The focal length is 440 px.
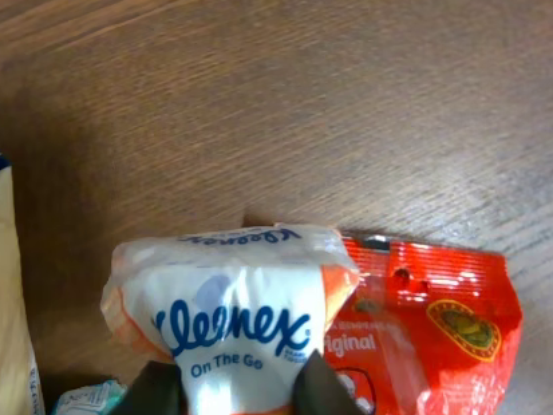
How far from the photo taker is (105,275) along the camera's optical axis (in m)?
0.150

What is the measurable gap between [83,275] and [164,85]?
0.236 feet

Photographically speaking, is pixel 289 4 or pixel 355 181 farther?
pixel 355 181

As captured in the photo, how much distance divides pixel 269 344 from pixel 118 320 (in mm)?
29

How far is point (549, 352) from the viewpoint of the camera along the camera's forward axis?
8.84 inches

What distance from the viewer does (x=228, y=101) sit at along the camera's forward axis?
0.153 metres

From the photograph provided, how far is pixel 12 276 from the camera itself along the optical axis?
0.123 m

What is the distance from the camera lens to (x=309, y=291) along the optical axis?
0.080 m

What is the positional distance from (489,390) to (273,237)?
116mm

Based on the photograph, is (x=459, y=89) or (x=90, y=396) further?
(x=459, y=89)

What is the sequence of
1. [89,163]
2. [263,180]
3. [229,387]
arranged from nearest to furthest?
[229,387] → [89,163] → [263,180]

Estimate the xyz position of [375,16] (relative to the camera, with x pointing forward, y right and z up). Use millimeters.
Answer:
(165, 37, 72)

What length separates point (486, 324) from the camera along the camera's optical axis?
174 mm

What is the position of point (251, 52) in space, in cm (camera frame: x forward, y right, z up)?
(15.3, -0.9, 5.5)

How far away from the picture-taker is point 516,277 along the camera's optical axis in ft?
0.685

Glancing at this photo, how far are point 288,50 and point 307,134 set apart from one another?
0.103 ft

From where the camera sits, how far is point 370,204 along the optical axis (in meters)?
0.178

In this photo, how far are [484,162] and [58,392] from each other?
0.192 meters

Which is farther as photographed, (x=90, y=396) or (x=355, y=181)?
(x=355, y=181)

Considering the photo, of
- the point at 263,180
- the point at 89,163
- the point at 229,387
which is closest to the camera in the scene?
the point at 229,387

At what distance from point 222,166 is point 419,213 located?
3.39 inches

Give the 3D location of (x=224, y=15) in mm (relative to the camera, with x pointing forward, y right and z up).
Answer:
(147, -18, 66)

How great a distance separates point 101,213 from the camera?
0.146 m
